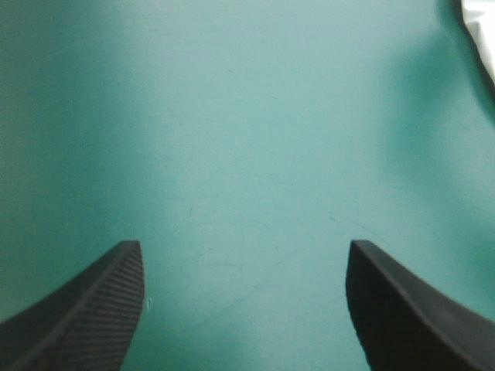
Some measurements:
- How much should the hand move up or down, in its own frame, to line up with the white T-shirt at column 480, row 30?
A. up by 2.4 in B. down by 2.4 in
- A. up by 2.4 in
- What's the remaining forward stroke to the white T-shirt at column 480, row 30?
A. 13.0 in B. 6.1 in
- A. 13.0 in
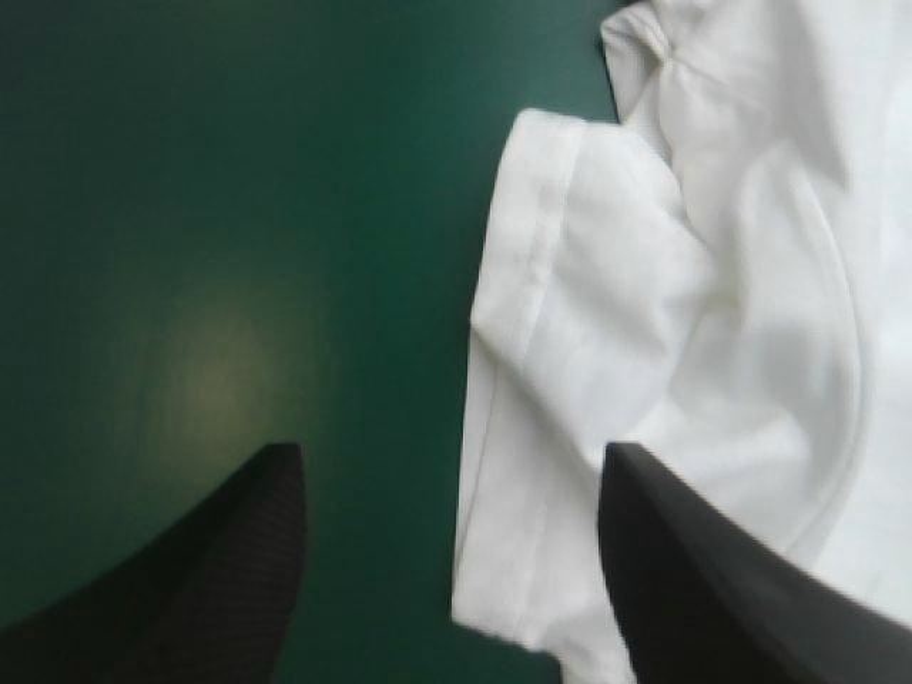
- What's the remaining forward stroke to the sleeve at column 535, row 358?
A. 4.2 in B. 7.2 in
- A. 4.2 in
